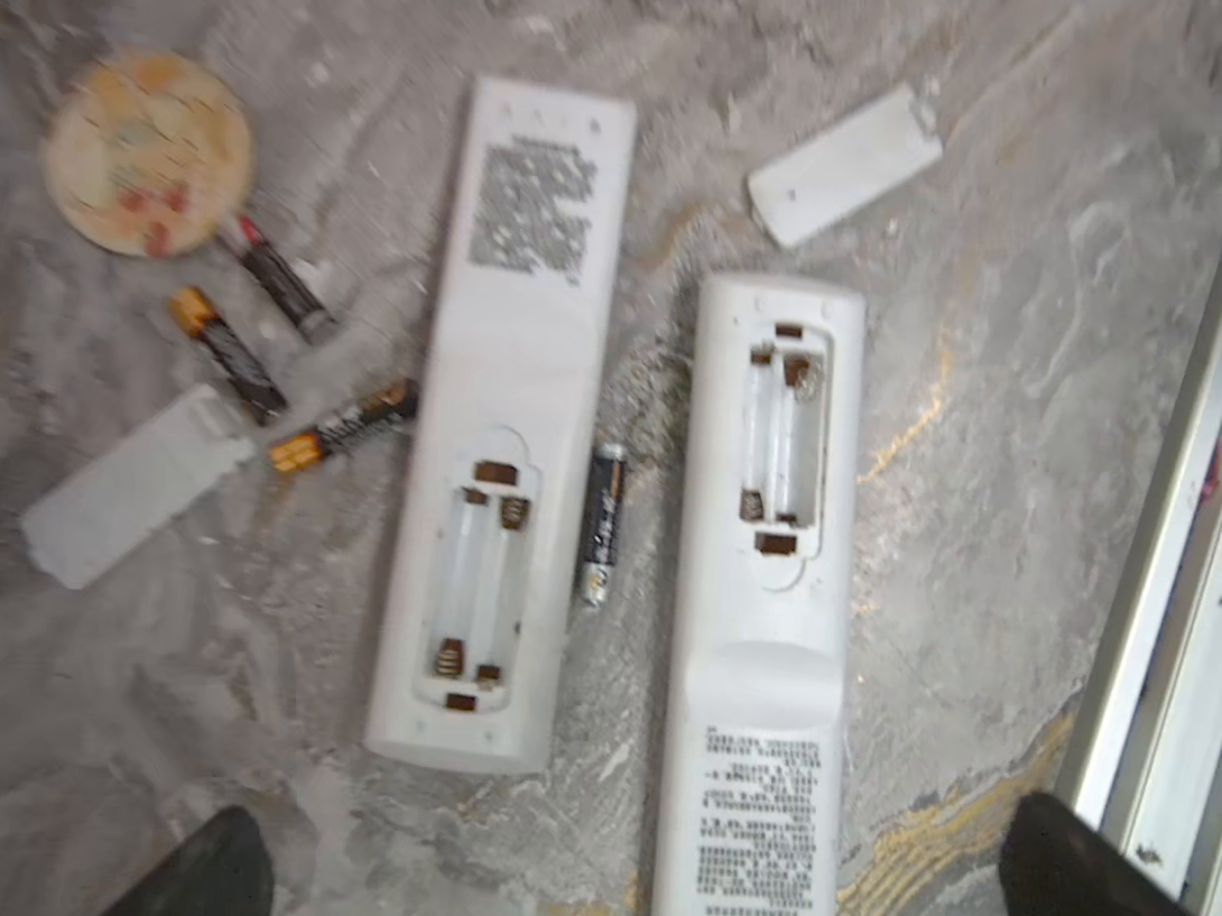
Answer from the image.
If a loop walks image rows from top to bottom, which of the round wooden disc near (148, 151) or the battery near (224, 353) does it hit first?
The round wooden disc
To slide the white cover plate near (135, 488) to the nearest side edge of the photo, which way should it move, left or right?
Left
To tow the battery near (224, 353) toward the nearer side edge of the picture, do you pull it right?
No
Scanning the photo from top to bottom, which of the battery near (224, 353) or the round wooden disc near (148, 151) would you reach first?
The round wooden disc
